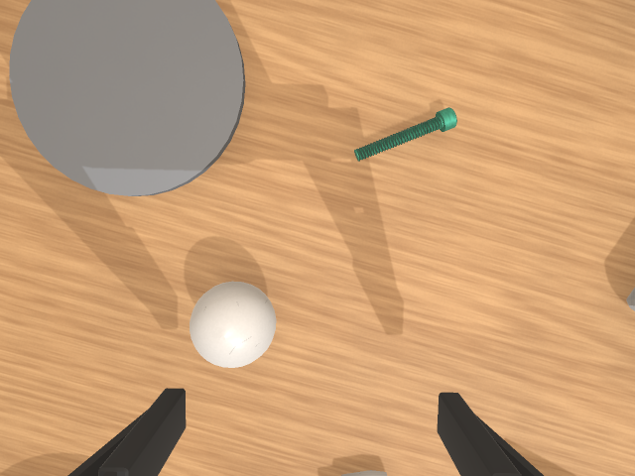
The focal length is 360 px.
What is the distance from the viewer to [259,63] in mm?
137

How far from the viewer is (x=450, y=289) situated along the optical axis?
0.144 meters

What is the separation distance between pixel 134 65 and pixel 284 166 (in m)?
0.066

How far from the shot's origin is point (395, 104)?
0.138 meters

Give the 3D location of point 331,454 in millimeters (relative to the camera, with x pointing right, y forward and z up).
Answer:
(6, 150, -90)

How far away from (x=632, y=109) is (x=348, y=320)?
136mm

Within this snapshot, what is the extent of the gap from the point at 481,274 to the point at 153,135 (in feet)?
0.453

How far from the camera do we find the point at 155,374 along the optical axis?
0.482 ft

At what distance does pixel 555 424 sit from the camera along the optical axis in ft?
0.486

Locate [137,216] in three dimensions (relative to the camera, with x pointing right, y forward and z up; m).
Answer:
(-0.071, 0.142, 0.008)

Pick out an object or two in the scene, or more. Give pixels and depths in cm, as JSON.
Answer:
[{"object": "coaster", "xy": [127, 89], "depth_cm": 13.4}, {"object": "ball", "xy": [232, 324], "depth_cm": 11.5}, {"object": "bolt", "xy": [409, 134], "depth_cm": 13.3}]

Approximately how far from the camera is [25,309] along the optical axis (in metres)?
0.145

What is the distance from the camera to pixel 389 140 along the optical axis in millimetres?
133

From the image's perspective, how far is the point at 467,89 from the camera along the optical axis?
5.40 inches

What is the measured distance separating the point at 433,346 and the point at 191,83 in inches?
5.46
